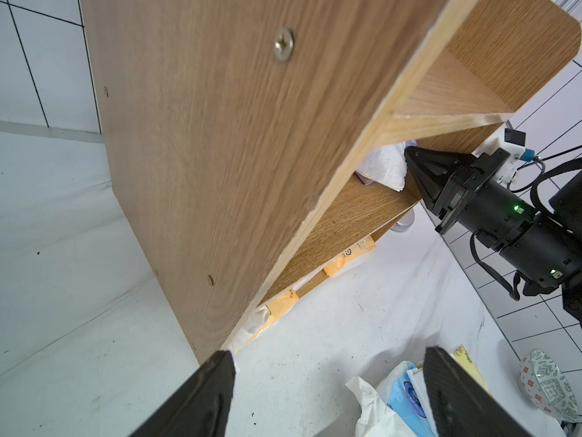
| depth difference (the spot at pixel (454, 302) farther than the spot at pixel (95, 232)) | 19.3 cm. |
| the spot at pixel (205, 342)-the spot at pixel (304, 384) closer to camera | The spot at pixel (205, 342). |
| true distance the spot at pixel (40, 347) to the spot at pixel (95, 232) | 12.1 cm. |
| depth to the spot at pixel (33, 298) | 27.4 cm. |
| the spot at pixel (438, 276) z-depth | 54.9 cm. |
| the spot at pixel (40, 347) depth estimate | 25.7 cm. |
